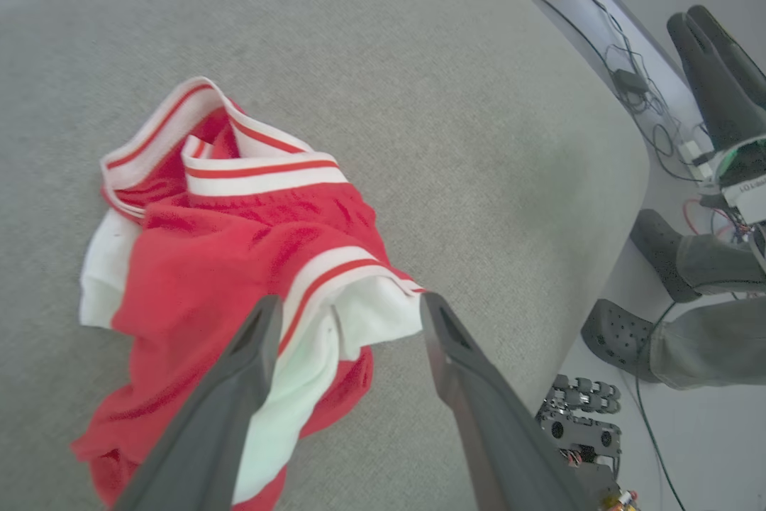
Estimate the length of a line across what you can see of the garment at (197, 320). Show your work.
Physical span ≈ 16.4 cm
Endpoints: (81, 460), (333, 157)
Span in pixels = √((333 − 81)² + (460 − 157)²) = 394 px
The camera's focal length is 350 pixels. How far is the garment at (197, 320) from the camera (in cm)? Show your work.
Distance from the camera = focal length × physical span ÷ span in pixels = 350 × 16.4 ÷ 394 = 14.6 cm
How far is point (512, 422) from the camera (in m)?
0.064
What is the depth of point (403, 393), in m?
0.231
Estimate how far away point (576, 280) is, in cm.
32.6
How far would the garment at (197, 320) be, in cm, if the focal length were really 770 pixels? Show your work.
Distance from the camera = focal length × physical span ÷ span in pixels = 770 × 16.4 ÷ 394 = 32.1 cm
